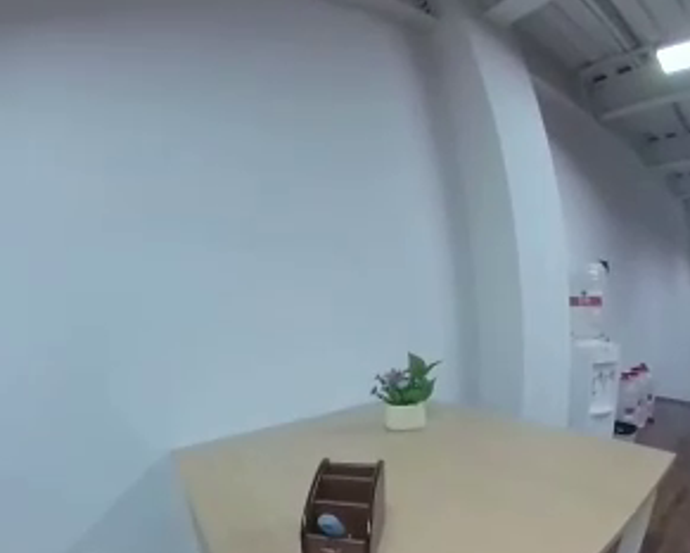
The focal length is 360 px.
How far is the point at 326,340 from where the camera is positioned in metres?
1.271

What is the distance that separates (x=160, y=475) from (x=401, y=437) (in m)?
0.745

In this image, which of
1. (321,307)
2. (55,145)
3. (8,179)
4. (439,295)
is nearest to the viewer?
(8,179)

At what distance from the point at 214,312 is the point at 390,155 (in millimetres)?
978

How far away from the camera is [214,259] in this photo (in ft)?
3.592

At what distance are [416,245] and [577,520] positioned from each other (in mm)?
1212

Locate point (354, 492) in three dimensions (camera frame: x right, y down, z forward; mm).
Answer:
(26, 302, 455)

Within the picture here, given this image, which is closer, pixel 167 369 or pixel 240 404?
pixel 167 369

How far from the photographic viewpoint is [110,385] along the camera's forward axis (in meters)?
0.849

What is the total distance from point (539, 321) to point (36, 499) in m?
2.045

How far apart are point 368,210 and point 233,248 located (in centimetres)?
56.8

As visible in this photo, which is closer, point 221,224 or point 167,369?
point 167,369

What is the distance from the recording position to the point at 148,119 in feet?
3.452

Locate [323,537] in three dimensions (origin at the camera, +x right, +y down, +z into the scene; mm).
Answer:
(-13, 337, 390)

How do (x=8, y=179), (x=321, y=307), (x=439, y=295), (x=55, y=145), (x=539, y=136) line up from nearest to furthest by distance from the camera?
(x=8, y=179) → (x=55, y=145) → (x=321, y=307) → (x=439, y=295) → (x=539, y=136)

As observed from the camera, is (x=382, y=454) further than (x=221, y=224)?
No

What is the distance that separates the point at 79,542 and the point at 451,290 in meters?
1.756

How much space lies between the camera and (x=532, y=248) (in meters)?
1.623

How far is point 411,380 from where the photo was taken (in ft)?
3.252

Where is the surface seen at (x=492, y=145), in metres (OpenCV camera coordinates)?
(0.636, -0.578, 1.631)

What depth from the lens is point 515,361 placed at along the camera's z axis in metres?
1.537

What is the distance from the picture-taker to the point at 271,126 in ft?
4.228

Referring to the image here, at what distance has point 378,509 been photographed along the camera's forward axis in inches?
17.64
